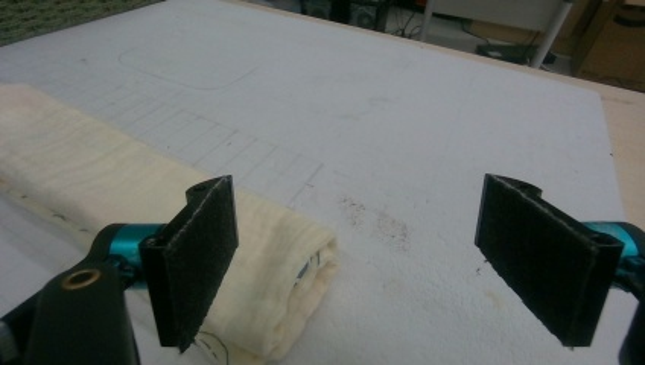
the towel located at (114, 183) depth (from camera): 19 cm
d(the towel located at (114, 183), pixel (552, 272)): 21 cm
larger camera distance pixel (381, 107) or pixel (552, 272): pixel (381, 107)
